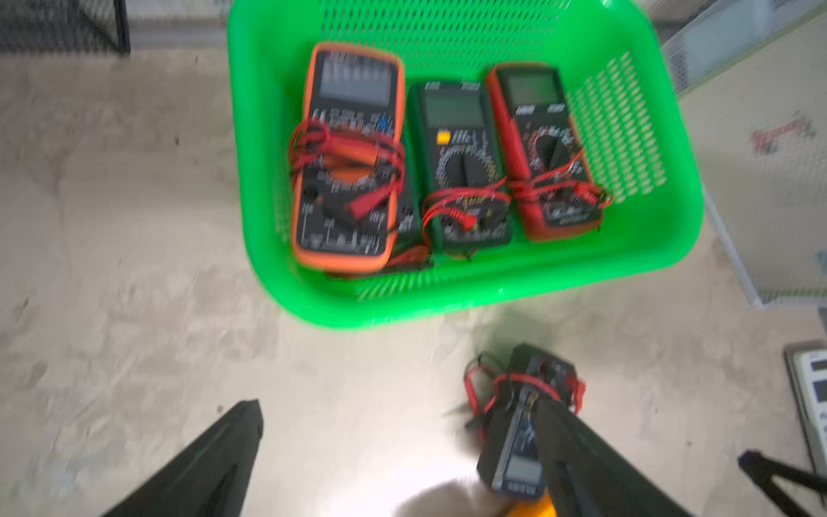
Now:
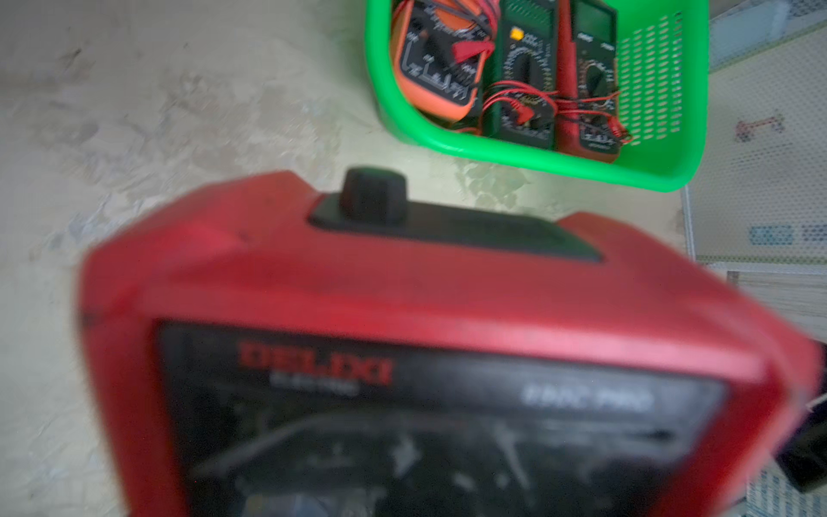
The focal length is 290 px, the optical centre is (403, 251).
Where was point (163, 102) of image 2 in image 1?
[103, 322]
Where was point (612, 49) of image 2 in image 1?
[562, 108]
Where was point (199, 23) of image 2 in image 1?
[131, 237]
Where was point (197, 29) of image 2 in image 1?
[130, 242]
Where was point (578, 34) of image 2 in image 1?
[516, 110]
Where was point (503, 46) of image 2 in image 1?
[431, 155]
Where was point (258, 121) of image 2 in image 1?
[195, 309]
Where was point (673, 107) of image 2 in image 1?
[650, 154]
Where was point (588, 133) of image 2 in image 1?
[556, 209]
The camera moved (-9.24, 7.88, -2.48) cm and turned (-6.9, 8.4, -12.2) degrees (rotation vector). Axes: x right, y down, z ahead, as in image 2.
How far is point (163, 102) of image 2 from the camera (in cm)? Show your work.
Match in image 1: (103, 322)
Lens distortion: small, but non-square pixels can throw off triangulation
Depth by eye ≈ 22.2 cm
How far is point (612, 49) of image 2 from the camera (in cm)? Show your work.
Match in image 1: (562, 108)
Lens distortion: small, but non-square pixels can throw off triangulation
Depth by eye ≈ 34.9 cm
